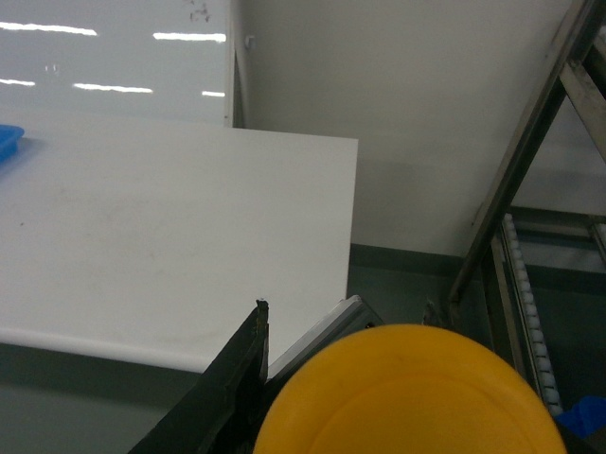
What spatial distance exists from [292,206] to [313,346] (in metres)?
0.48

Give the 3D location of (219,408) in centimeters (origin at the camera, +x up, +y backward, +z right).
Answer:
(-3.0, -6.6, -1.5)

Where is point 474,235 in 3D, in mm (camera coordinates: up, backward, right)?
(3, -1083, 471)

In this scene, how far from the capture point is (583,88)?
679 millimetres

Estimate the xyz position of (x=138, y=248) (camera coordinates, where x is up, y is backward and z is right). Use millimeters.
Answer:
(-15, -503, -223)

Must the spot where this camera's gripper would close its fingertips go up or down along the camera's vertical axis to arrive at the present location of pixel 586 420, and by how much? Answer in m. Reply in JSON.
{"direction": "down", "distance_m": 0.294}

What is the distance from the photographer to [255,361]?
0.08 m

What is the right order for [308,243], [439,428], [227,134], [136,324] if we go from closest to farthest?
[439,428] < [136,324] < [308,243] < [227,134]

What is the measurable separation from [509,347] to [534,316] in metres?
0.12

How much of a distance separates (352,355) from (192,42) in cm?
80.7

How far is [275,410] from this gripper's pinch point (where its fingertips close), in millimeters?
40

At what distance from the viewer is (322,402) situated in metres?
0.06

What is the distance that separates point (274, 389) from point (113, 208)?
0.55 meters

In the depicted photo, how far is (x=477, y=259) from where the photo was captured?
3.650ft

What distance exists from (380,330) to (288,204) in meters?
0.52

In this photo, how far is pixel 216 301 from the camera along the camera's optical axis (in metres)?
0.45

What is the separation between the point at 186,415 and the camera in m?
0.07

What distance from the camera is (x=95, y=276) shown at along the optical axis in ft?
1.53

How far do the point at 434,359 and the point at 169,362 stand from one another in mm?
383

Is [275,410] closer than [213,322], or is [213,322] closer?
[275,410]

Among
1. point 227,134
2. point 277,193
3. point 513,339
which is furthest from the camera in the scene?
point 513,339

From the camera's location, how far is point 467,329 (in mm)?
1212

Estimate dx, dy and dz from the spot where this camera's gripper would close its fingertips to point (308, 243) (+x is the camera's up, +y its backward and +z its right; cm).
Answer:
(1.4, -42.0, -0.9)

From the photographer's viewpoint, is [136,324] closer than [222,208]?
Yes

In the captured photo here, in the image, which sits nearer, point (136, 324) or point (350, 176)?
point (136, 324)

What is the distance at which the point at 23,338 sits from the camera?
0.41m

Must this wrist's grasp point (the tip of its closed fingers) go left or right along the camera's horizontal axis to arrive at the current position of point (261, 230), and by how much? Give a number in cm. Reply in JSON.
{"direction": "left", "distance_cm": 7.4}
